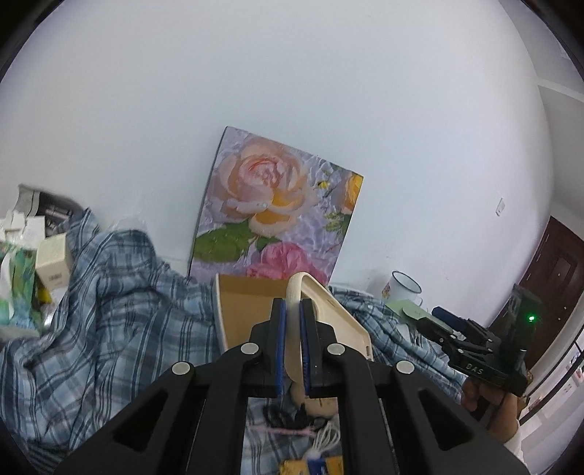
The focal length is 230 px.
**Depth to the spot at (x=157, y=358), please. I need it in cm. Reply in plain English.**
From the viewpoint of this photo, the spot at (x=157, y=358) is 22.9 centimeters away.

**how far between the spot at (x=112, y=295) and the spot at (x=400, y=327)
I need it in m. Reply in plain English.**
Taking depth into account, the spot at (x=112, y=295) and the spot at (x=400, y=327) are 0.636 meters apart.

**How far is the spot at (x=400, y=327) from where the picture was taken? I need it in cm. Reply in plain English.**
The spot at (x=400, y=327) appears at a camera distance of 52.1 centimeters.

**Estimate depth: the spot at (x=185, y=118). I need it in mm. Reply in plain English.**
Looking through the camera, the spot at (x=185, y=118) is about 316 millimeters away.

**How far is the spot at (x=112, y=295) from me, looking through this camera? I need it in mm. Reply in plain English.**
The spot at (x=112, y=295) is at a depth of 247 millimeters.

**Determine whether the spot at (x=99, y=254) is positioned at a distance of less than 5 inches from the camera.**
No

